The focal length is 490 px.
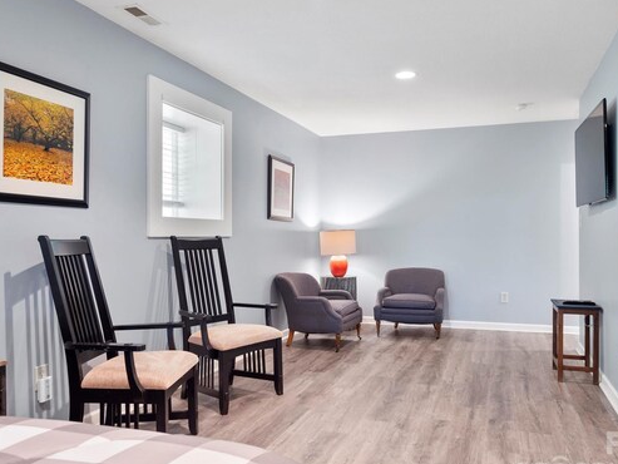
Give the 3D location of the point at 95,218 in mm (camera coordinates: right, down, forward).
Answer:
(-1270, -77, 2976)

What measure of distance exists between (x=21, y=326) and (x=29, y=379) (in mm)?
277

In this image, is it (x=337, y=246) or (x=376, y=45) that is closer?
(x=376, y=45)

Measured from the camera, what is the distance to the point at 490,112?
205 inches

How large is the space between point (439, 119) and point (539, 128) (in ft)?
3.97

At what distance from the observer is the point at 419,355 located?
4.56 meters

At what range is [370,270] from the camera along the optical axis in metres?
6.38

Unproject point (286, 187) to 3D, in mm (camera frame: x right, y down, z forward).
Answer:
(-248, -499, 5489)

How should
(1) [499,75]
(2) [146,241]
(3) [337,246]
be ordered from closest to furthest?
(2) [146,241], (1) [499,75], (3) [337,246]

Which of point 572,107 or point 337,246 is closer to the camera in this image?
point 572,107

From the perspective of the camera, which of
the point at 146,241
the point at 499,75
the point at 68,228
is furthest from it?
the point at 499,75

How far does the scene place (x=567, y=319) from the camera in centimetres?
545

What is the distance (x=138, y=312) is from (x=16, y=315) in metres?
0.87

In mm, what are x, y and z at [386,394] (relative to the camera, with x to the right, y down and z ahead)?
(552, 1149, 3392)

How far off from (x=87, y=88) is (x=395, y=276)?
13.4ft

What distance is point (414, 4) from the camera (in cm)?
281

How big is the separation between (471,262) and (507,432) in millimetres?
3436

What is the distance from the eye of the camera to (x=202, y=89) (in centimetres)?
401

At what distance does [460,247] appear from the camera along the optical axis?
5936 mm

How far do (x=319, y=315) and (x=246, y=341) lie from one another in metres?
1.68

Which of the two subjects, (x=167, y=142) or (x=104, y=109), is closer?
(x=104, y=109)

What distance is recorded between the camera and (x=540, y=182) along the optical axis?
5.60 m

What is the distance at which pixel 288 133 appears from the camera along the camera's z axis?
5.61 meters
